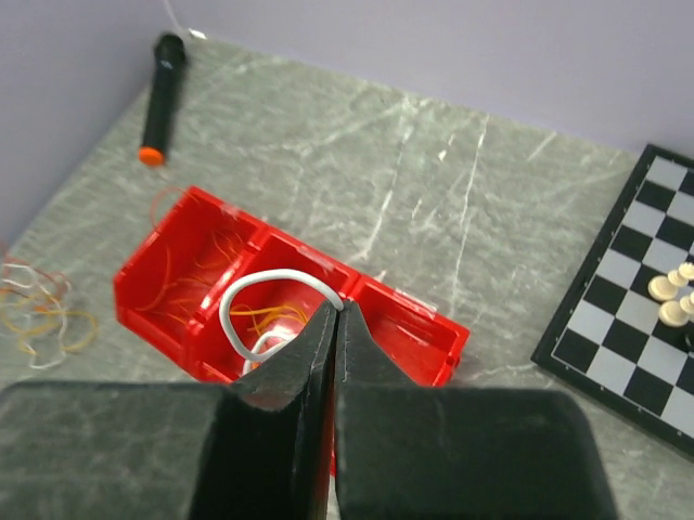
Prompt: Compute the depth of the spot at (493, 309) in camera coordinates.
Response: 47.9 centimeters

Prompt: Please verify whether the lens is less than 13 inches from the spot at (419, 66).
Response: nope

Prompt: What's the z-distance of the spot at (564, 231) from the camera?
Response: 50.7 centimeters

